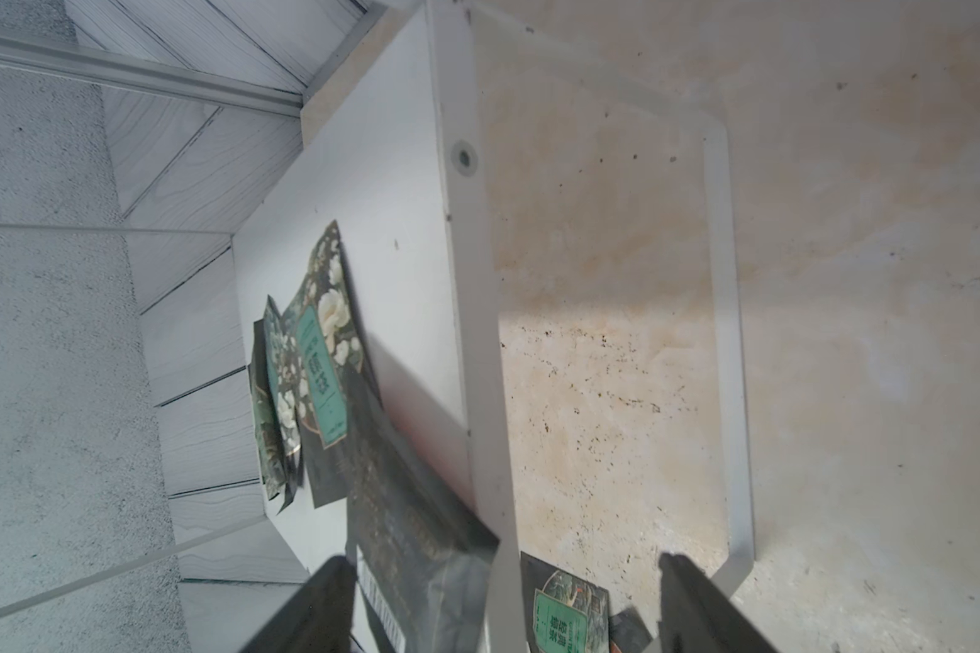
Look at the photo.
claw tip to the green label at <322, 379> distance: 112 mm.
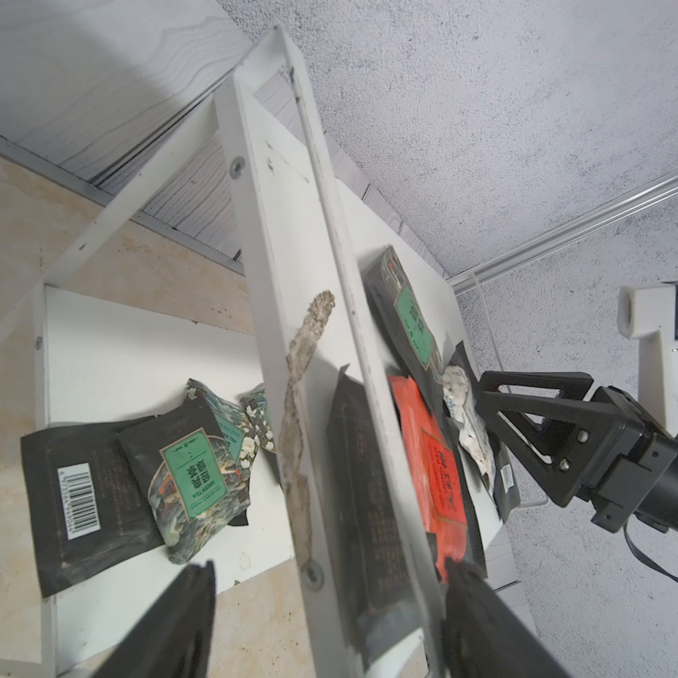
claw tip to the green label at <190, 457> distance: 185 mm.
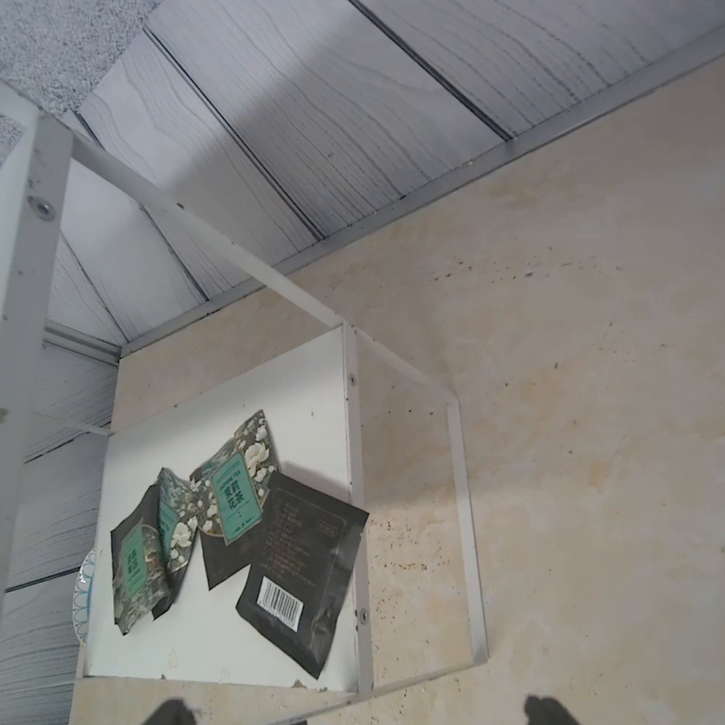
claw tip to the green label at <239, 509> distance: 239 mm.
